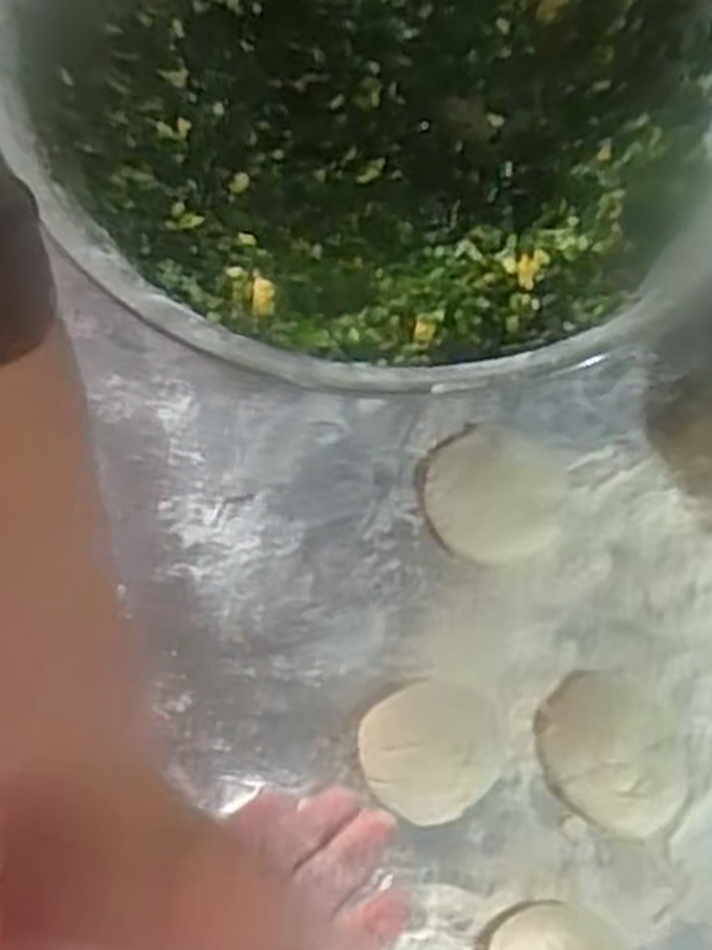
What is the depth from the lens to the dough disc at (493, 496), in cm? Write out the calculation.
Edges: (418, 494), (568, 494)
True size across the line of sight ≈ 7.6 cm
Size in the image = 568 − 418 = 150 px
Focal length ≈ 1050 px
Distance = focal length × true size / size in the image = 1050 × 7.6 / 150 = 53.2 cm
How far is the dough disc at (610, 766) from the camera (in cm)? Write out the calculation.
Edges: (612, 674), (612, 835)
True size across the line of sight ≈ 7.5 cm
Size in the image = 835 − 674 = 161 px
Distance = focal length × true size / size in the image = 1050 × 7.5 / 161 = 48.9 cm
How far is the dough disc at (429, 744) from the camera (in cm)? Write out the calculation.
Edges: (355, 749), (504, 749)
True size across the line of sight ≈ 7.1 cm
Size in the image = 504 − 355 = 149 px
Distance = focal length × true size / size in the image = 1050 × 7.1 / 149 = 50.0 cm
